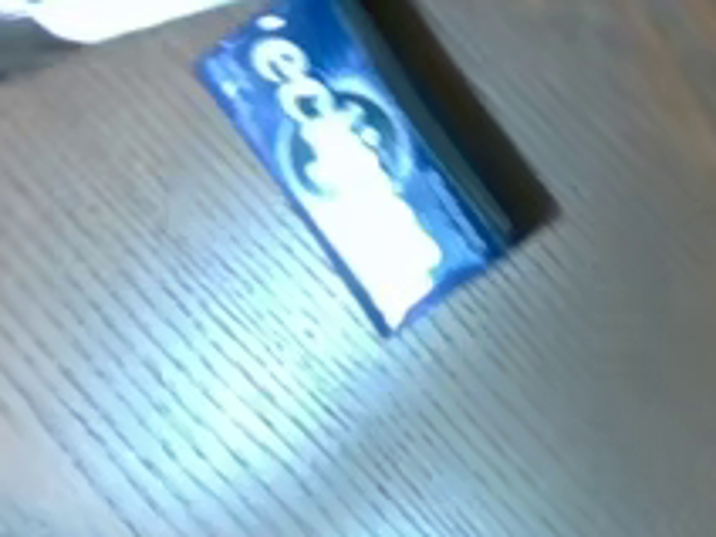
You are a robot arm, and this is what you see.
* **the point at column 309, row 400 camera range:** 29.5 cm
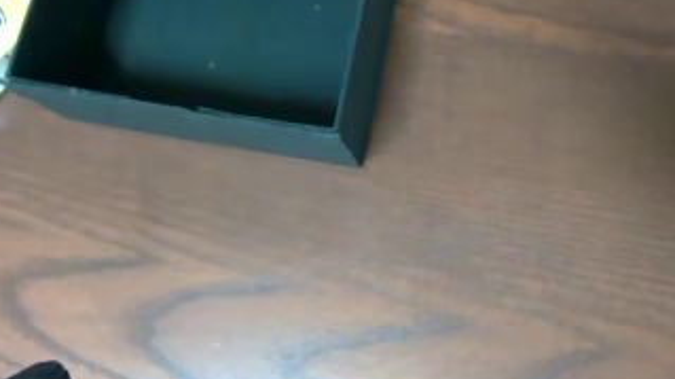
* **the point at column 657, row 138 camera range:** 40.7 cm
